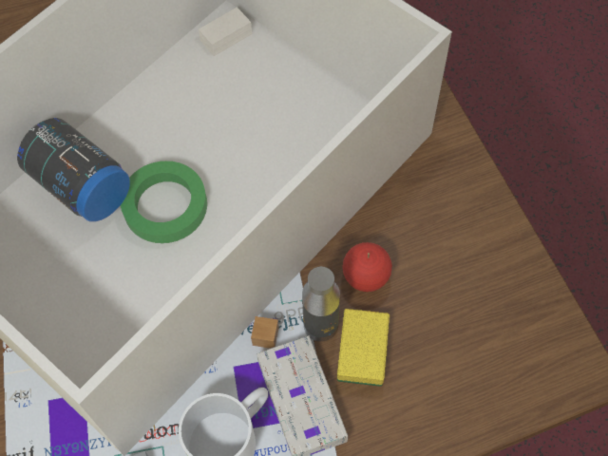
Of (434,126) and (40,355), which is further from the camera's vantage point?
(434,126)

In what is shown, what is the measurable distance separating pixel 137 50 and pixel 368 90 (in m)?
0.34

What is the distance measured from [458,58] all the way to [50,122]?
3.863ft

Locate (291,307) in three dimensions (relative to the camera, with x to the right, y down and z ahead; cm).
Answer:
(-1.6, 10.2, 113.3)

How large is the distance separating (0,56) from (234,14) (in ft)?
1.26

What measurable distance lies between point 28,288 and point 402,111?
1.746 feet

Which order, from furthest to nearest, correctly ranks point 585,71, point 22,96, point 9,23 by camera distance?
point 585,71 → point 9,23 → point 22,96

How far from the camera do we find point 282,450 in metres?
1.05

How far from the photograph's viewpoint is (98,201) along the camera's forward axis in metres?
1.13

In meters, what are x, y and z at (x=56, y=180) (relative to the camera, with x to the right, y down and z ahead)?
(-0.314, -0.061, 1.119)

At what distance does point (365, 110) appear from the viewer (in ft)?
3.30

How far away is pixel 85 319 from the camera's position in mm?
1127

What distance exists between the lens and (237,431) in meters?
1.06

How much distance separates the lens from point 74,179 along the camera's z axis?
3.632 ft

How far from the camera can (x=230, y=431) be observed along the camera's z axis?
105.6 cm

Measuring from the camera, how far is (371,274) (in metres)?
1.10

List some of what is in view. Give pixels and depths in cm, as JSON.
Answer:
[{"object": "mug", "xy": [220, 425], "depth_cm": 106.0}, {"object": "cube", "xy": [264, 332], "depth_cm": 108.7}]

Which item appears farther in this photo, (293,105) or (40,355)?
(293,105)
